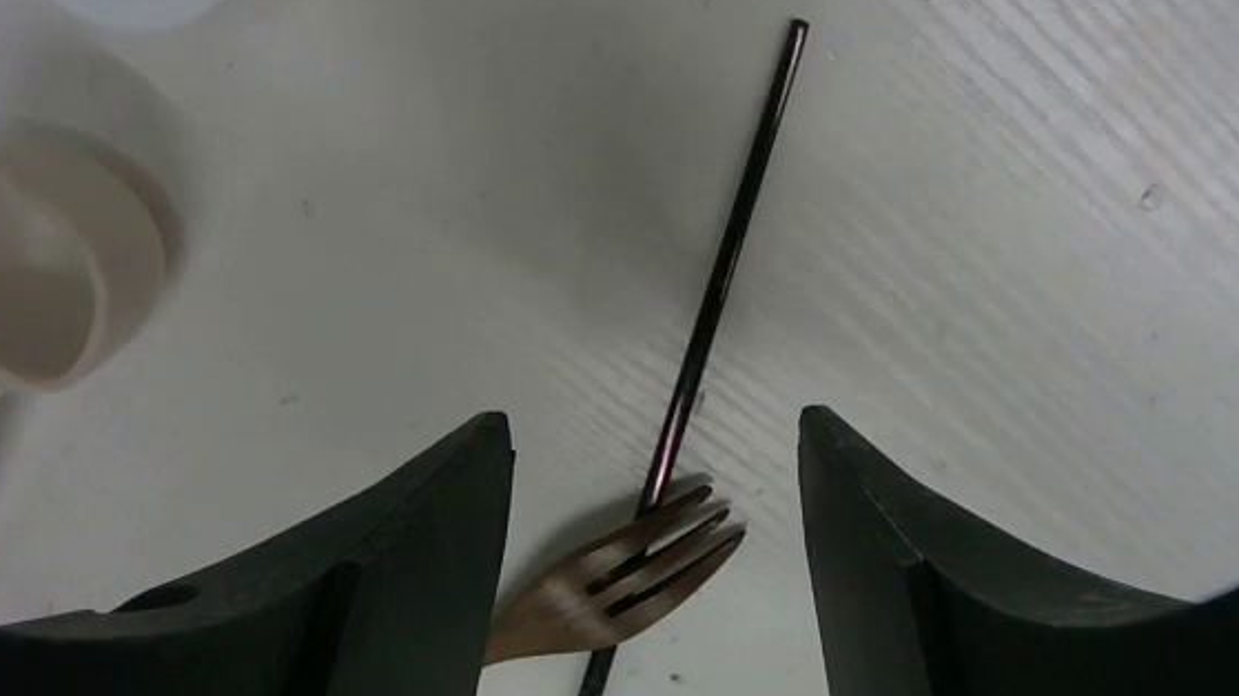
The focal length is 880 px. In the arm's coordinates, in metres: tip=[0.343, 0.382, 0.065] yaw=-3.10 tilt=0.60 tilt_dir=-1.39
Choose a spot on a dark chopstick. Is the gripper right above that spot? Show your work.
Dark chopstick: pixel (708, 320)
Spot straight below the gripper: (675, 363)
Gap right in the image ~ 0.006 m
Gap up in the image ~ 0.010 m
Image right, in the arm's axes = (cos(yaw), sin(yaw)) = (cos(-3.10), sin(-3.10)) = (-0.999, -0.042)
Image up, in the arm's axes = (-sin(yaw), cos(yaw)) = (0.042, -0.999)
Move = gap right * image right + gap up * image up = 0.006 * (-0.999, -0.042) + 0.010 * (0.042, -0.999) = (-0.006, -0.010) m
Goal = tip + move = (0.343, 0.382) + (-0.006, -0.010) = (0.337, 0.372) m
Distance to move = sqrt((-0.006)**2 + (-0.010)**2) = 0.012 m
Lined up (within 0.02 m)? 0.012 < 0.02, so yes
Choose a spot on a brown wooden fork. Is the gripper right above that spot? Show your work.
Brown wooden fork: pixel (599, 597)
Spot straight below the gripper: (675, 363)
Gap right in the image ~ -0.018 m
Gap up in the image ~ -0.054 m
Image right, in the arm's axes = (cos(yaw), sin(yaw)) = (cos(-3.10), sin(-3.10)) = (-0.999, -0.042)
Image up, in the arm's axes = (-sin(yaw), cos(yaw)) = (0.042, -0.999)
Move = gap right * image right + gap up * image up = -0.018 * (-0.999, -0.042) + (-0.054) * (0.042, -0.999) = (0.016, 0.055) m
Goal = tip + move = (0.343, 0.382) + (0.016, 0.055) = (0.359, 0.437) m
Distance to move = sqrt(0.016**2 + 0.055**2) = 0.057 m
Lined up (within 0.02 m)? 0.057 >= 0.02, so no
